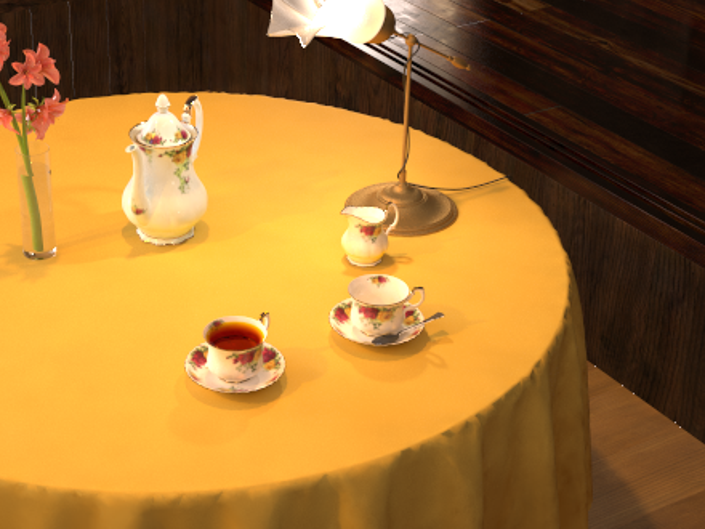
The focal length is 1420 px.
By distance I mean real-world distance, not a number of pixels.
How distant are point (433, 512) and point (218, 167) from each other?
35.2 inches

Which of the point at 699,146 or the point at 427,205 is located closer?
the point at 427,205

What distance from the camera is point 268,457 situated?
1.87 metres

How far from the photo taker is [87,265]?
2282 mm

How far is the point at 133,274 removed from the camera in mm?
2260

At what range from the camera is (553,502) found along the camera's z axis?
215 cm

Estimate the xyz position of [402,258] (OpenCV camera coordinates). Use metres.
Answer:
(0.08, -0.01, 2.34)

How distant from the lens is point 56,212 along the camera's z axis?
243 cm

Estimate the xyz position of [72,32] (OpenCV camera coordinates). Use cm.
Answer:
(-86, -72, 433)

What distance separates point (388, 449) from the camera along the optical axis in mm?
1894

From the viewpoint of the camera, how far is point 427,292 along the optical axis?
2.25 m

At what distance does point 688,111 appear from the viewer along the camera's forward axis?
140 inches

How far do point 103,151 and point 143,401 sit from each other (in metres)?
0.82

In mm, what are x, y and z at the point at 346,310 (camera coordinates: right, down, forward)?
(-10, 69, 2165)

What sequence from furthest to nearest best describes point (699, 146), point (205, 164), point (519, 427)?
point (699, 146) → point (205, 164) → point (519, 427)

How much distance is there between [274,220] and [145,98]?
1.94 ft

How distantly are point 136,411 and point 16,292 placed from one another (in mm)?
379

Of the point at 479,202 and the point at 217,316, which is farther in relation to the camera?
the point at 479,202

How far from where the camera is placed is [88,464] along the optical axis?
1.84 metres

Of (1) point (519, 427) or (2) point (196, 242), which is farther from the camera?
(2) point (196, 242)

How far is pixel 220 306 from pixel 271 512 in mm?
452

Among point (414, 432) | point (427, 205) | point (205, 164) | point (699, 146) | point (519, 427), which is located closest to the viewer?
point (414, 432)

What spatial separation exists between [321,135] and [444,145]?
0.24 m
